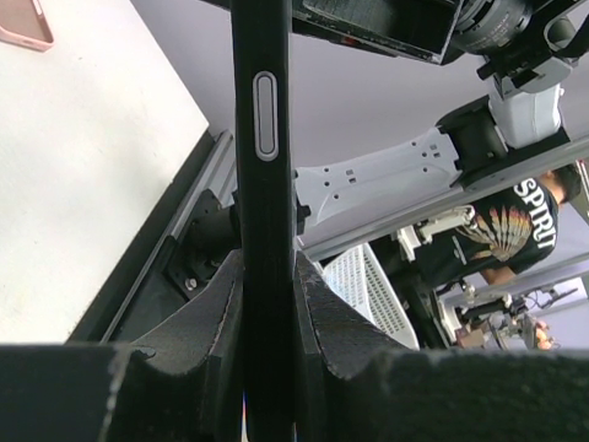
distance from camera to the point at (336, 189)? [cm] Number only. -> 55.7
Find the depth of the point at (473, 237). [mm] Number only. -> 2294
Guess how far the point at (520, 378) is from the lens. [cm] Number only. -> 3.4
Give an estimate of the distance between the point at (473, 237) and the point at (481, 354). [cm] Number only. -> 240.6
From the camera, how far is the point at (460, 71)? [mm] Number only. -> 791
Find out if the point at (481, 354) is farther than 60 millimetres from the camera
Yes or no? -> no
